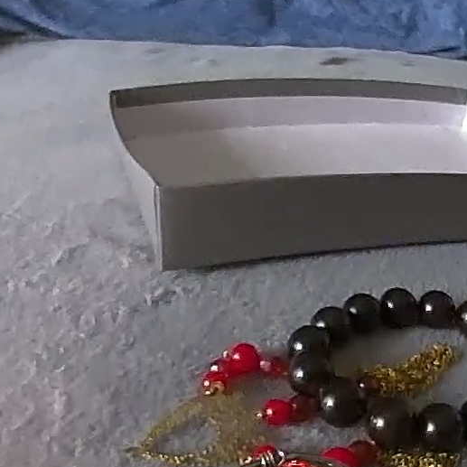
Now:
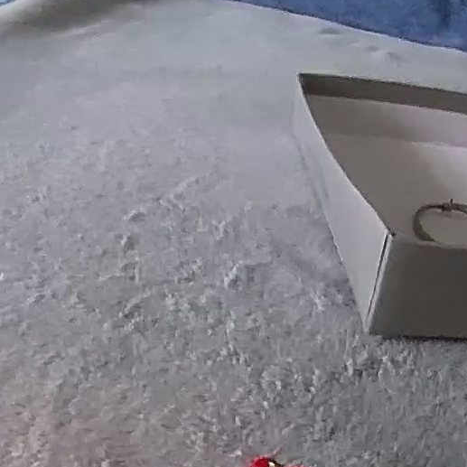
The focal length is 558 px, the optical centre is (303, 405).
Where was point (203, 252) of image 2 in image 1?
[35, 246]
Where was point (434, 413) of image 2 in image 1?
[218, 318]
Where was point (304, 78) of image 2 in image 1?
[116, 93]
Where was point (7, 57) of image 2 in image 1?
out of view
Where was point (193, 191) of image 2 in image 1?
[27, 204]
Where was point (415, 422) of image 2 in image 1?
[202, 327]
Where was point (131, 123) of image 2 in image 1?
out of view
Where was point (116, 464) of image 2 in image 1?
out of view
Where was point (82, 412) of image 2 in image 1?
out of view
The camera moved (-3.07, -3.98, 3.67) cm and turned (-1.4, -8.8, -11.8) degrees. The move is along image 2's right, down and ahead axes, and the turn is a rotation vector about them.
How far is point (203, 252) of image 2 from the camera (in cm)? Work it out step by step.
Same point in image 1: (35, 246)
Lens distortion: too large to triangulate
Estimated depth ≈ 19.7 cm
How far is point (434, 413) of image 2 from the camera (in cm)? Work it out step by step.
Same point in image 1: (218, 318)
Lens distortion: small
With the camera's turn undone = (218, 318) rotated by (1.4, 8.8, 11.8) degrees = (324, 298)
Disparity in y = 298 − 413 = -115 px
Pixels from centre = 298 − 405 = -107 px
Depth = (focal length × move down − pixels from centre × move ahead) / disparity = (558 × (-3.98) − (-107) × 3.67) / (-115) = (-2220.84 − (-392.69)) / (-115) = -1828.15 / (-115) = 15.9 cm
